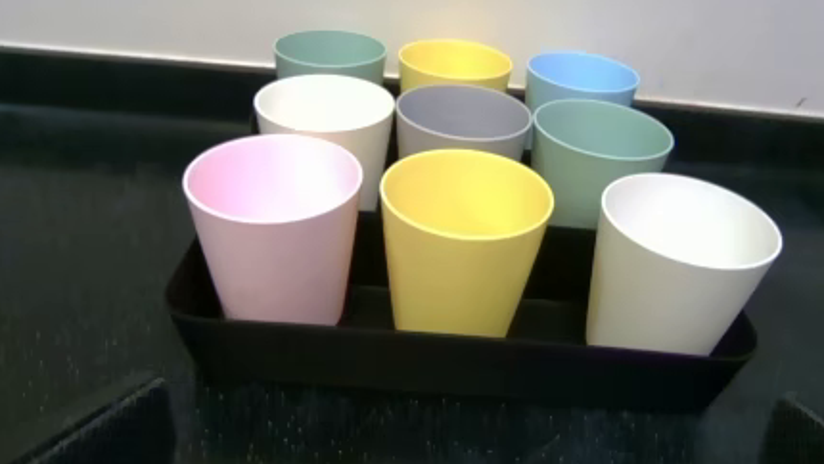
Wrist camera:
The true width of the pink cup at (271,183) is 64 mm.
From the lens, the tray at (535,365) is about 264 mm away.
The direct distance between the pink cup at (271,183) and the tray at (535,365) works out to 148 mm.
